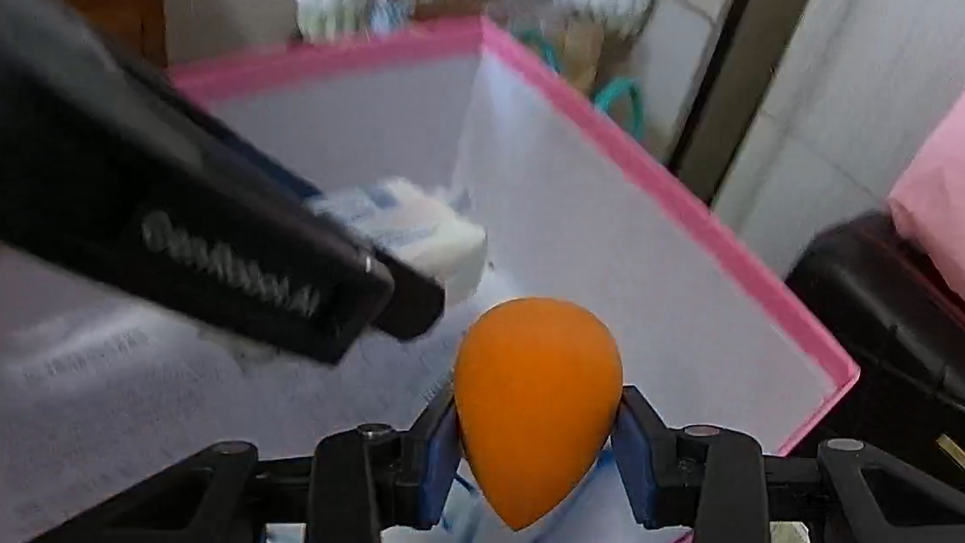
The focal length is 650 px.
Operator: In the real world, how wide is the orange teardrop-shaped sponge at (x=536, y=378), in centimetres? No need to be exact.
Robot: Approx. 3 centimetres.
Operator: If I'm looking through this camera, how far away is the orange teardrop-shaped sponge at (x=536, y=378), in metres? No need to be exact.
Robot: Approx. 0.13 metres.
